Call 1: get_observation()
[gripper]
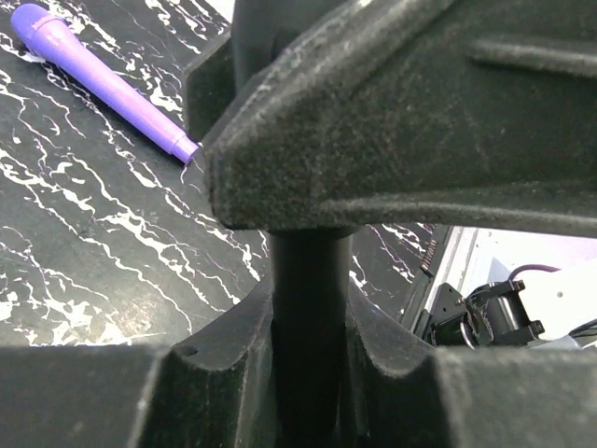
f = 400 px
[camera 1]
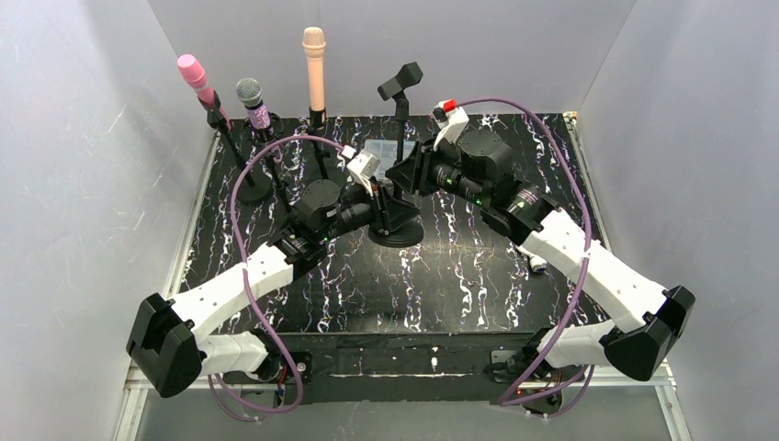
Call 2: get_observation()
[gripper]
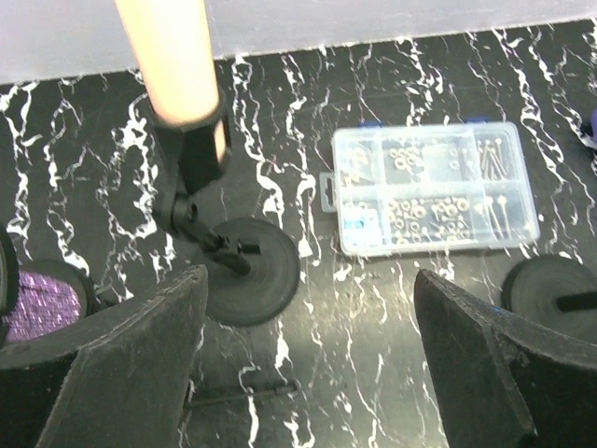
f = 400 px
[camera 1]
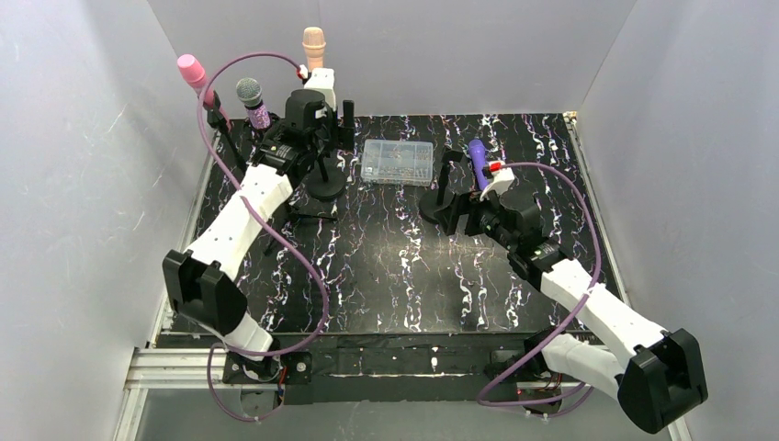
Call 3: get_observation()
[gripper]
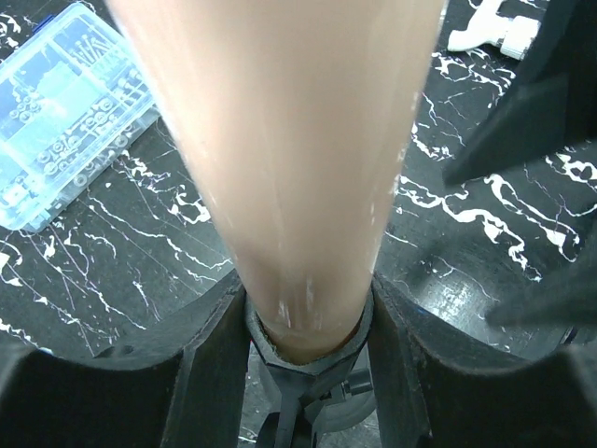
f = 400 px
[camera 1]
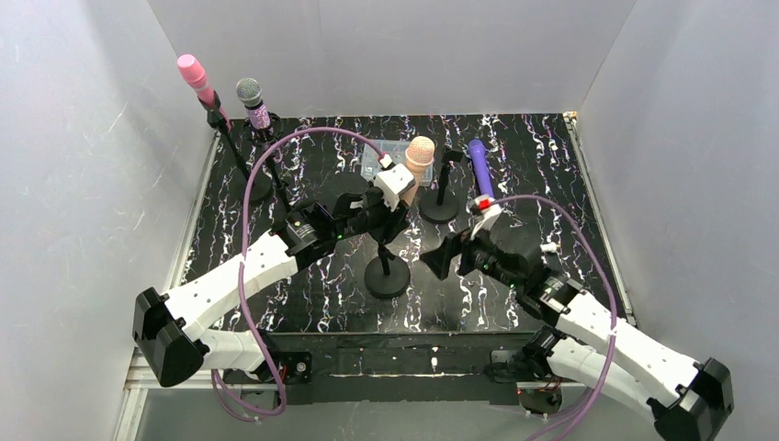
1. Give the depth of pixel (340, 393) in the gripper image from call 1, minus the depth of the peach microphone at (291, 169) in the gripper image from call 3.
1.8 inches
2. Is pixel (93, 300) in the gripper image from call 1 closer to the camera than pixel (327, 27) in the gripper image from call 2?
Yes
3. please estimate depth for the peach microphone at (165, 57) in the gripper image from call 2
6.5 inches
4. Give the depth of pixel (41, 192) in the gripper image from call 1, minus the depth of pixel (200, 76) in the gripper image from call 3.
13.4 inches
